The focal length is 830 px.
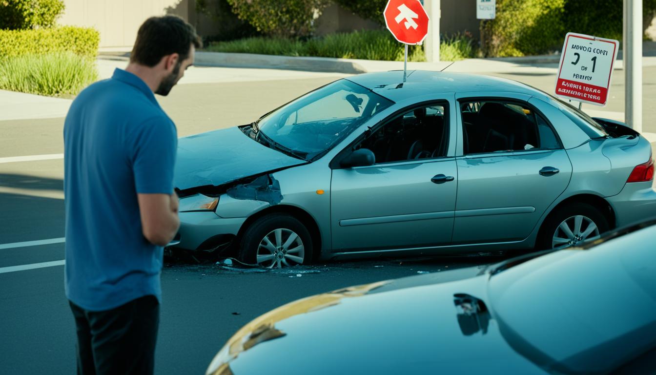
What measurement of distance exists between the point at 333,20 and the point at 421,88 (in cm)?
2896

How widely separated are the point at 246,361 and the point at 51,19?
20.9 metres

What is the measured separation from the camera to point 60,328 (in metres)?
5.41

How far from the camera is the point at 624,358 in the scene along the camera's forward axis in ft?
8.39

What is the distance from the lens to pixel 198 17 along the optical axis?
121 feet

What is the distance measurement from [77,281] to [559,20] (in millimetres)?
31997

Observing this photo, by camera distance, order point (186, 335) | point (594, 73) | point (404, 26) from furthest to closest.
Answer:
point (404, 26), point (594, 73), point (186, 335)

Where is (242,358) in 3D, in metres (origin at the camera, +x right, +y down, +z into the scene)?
(-0.33, 0.66, 3.20)

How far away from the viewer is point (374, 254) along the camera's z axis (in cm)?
670

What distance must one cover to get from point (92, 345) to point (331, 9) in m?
33.0

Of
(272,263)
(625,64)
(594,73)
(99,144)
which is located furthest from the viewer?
(625,64)

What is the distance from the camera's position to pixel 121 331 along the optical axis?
2953 millimetres

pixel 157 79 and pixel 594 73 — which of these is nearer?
pixel 157 79

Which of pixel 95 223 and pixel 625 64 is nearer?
pixel 95 223

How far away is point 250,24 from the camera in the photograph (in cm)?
3353

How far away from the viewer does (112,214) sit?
289cm

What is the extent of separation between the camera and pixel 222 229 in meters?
6.28

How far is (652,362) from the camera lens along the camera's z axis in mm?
2494

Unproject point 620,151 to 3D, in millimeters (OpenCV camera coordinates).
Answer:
(2511, -312, 7113)

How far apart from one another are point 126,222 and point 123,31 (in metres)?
34.8

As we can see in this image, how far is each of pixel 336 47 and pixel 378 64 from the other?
3.30m

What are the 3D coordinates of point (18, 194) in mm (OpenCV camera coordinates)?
(-3552, 81, 9523)

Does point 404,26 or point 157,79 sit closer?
point 157,79
